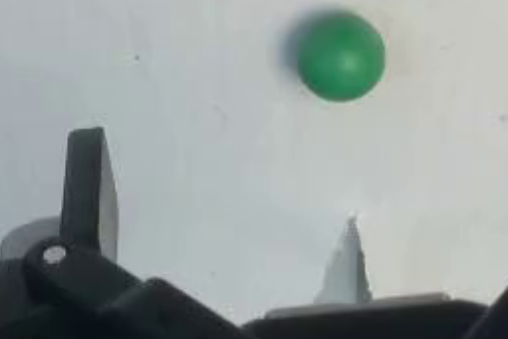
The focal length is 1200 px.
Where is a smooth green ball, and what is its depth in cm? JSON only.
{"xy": [340, 48], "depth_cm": 58.1}
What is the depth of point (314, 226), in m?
0.705
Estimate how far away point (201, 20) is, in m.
0.607
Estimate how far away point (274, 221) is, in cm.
70.1
